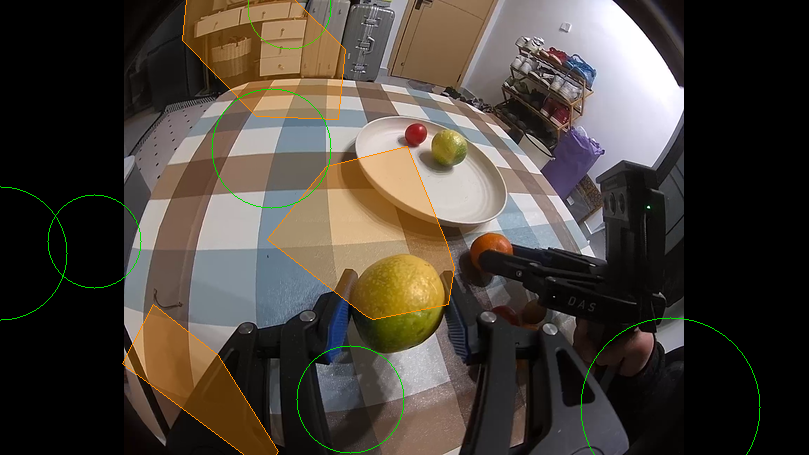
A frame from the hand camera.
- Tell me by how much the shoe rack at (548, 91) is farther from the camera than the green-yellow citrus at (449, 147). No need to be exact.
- 810 mm.
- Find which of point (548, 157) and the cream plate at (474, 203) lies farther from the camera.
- Point (548, 157).
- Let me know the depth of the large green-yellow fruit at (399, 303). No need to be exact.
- 87 mm.
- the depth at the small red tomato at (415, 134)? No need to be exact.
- 275 mm.
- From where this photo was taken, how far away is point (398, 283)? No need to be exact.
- 92 mm.
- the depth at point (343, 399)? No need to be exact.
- 101 mm.
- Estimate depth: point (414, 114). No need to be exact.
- 380 mm.
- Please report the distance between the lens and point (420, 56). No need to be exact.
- 1824 mm.
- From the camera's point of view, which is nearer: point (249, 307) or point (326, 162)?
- Point (249, 307).
